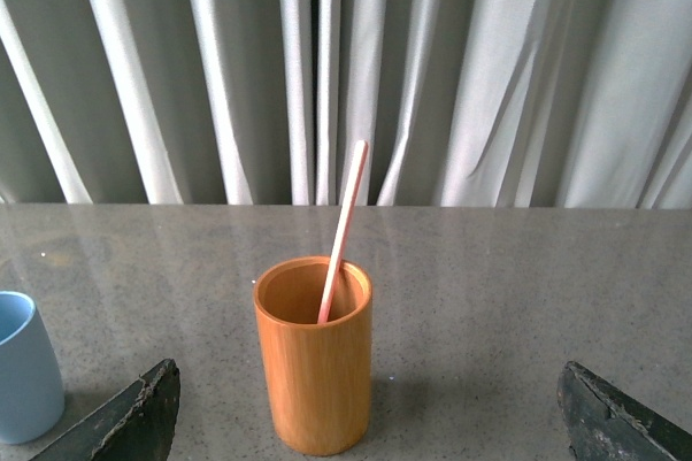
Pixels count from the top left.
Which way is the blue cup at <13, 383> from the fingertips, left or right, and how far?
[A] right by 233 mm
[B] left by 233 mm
B
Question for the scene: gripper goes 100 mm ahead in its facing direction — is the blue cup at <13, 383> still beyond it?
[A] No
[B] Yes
B
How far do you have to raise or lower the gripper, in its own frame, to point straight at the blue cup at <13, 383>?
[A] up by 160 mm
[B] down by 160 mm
B
